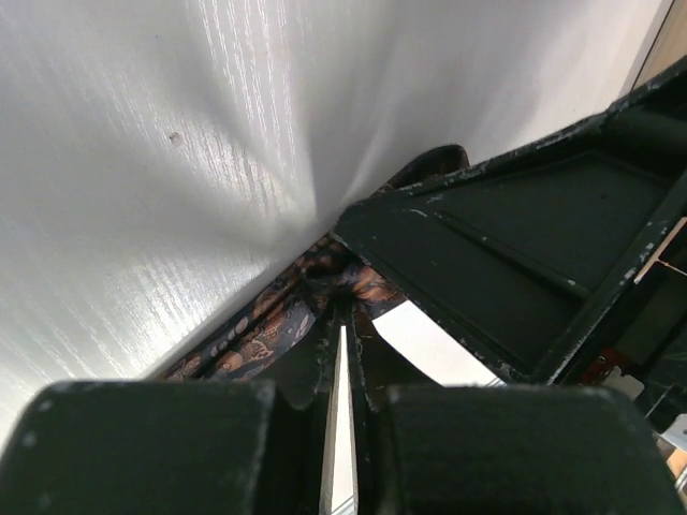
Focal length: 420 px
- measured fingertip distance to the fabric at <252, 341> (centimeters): 3.3
